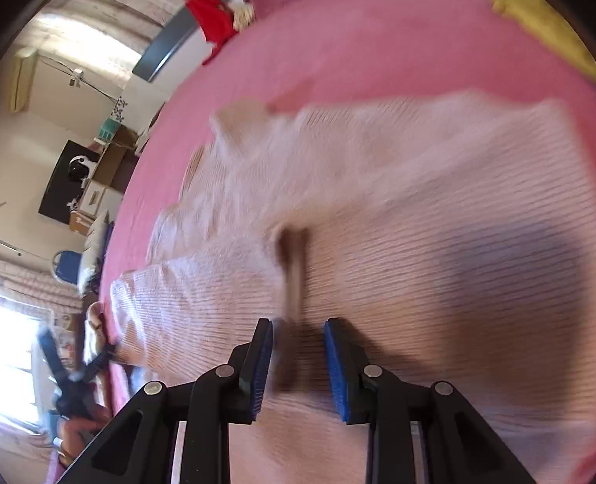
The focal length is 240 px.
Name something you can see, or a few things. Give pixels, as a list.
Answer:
- sweater (419, 223)

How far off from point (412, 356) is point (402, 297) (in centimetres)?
2.8

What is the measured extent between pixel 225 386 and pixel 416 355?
81 mm

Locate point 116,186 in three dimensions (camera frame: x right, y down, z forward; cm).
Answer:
(-143.1, -47.4, 148.7)

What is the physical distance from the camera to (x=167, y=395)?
0.199 feet

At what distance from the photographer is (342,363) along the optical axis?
8.0cm

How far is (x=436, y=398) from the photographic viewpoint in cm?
5.6

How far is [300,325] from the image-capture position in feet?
0.42

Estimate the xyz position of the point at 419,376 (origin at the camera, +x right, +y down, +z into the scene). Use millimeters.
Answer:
(55, 59, 86)

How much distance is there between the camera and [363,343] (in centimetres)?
10.5

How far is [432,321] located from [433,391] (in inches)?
1.50

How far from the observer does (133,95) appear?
1.29 m

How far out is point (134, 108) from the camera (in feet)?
4.58

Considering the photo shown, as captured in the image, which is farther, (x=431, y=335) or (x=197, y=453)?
(x=431, y=335)

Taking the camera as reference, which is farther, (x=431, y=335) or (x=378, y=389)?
(x=431, y=335)

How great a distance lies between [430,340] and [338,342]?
0.139ft

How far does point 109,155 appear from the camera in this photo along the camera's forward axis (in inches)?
56.91

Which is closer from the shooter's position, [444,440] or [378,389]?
[444,440]
